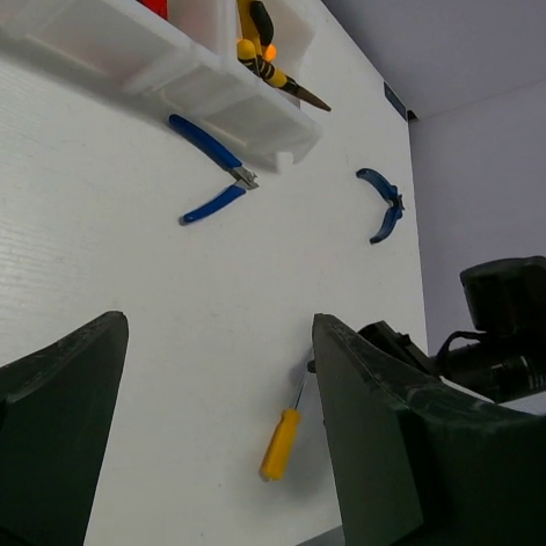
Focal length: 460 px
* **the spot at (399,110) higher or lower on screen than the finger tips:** higher
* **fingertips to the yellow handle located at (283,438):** 315 millimeters
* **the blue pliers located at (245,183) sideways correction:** 14 millimeters to the right
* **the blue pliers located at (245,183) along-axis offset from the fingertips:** 269 millimeters
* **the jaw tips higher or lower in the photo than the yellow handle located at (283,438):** higher
